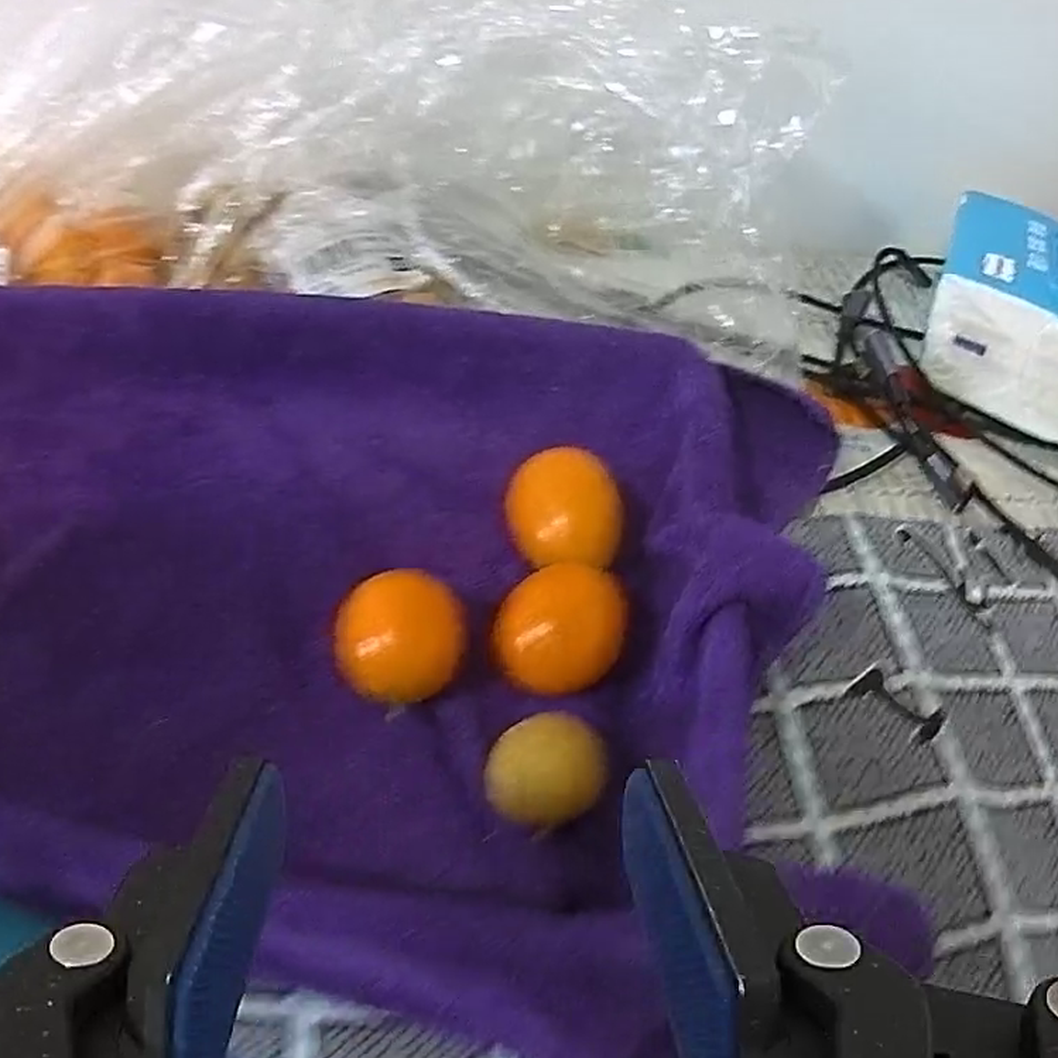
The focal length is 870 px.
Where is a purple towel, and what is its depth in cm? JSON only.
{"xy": [173, 479], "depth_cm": 27.7}
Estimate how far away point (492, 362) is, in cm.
28.9
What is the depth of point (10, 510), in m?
0.266
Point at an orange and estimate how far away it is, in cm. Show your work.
Location: (558, 632)
Edge pixels: (498, 618), (622, 640)
Size in pixels = sqrt((622 - 498)**2 + (640 - 618)**2) = 126 px
Real size ~ 3.1 cm
Depth = focal length * real size / size in pixels = 870 * 3.1 / 126 = 21.4 cm
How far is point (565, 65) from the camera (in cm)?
30.3
